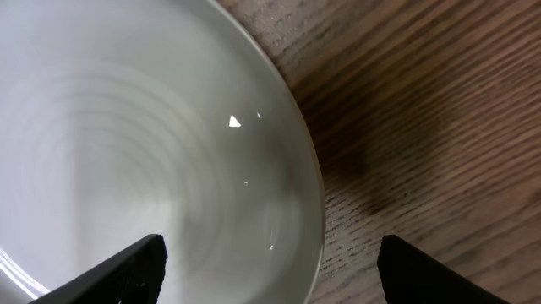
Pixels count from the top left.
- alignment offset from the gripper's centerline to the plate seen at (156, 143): Left: 46 millimeters and up: 27 millimeters.
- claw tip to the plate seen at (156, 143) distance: 62 millimeters.
